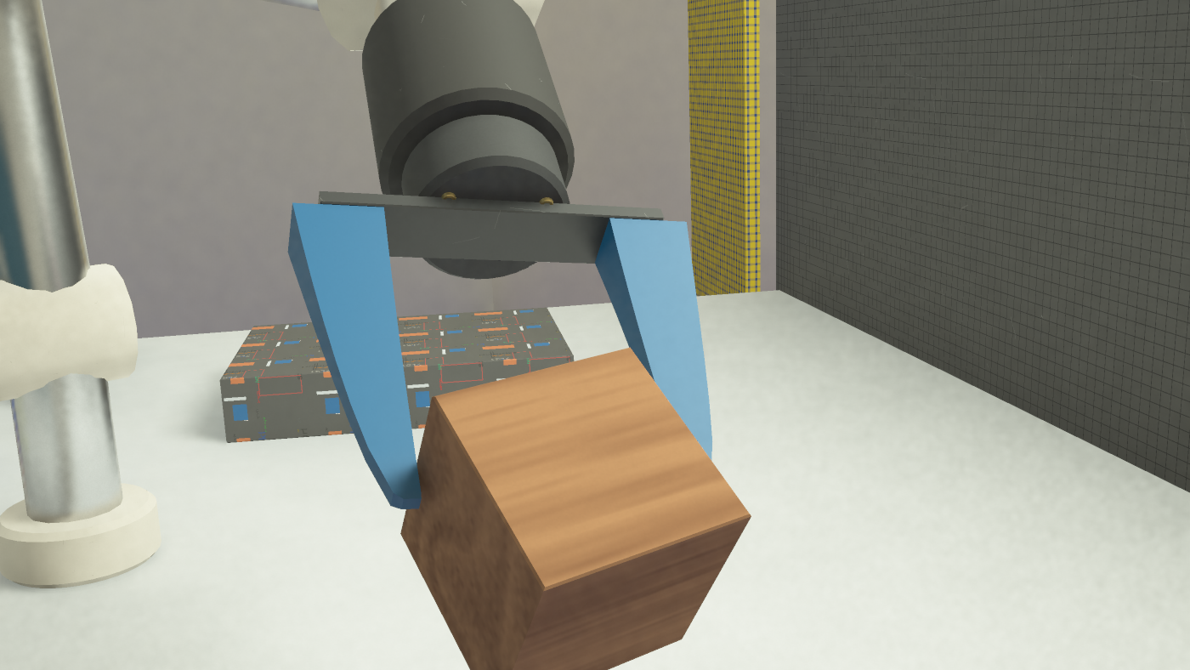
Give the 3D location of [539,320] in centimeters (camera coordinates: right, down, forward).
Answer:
(-5.3, -1.4, 114.1)

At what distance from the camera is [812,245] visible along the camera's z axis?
55.47 inches

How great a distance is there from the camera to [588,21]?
503.0 cm

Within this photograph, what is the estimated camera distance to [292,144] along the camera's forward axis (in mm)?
5018

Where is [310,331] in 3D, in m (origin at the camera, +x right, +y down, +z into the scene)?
(-0.269, -0.004, 1.128)

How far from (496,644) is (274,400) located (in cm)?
70.7

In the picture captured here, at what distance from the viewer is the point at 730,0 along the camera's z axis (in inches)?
94.74

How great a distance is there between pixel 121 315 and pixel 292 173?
14.743 ft

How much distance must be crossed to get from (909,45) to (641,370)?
89.4 cm

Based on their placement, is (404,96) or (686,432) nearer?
(686,432)

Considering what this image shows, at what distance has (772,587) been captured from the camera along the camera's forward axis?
0.67 meters

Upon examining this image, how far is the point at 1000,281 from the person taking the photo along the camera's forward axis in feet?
3.29

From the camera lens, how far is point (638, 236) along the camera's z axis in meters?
0.41

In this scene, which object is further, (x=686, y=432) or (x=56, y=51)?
(x=56, y=51)

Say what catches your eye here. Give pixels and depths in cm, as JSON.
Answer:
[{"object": "cube", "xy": [568, 517], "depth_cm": 29.1}]

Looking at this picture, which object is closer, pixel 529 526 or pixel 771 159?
pixel 529 526

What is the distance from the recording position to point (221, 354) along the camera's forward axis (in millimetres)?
1286

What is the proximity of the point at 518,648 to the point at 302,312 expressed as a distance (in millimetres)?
5028
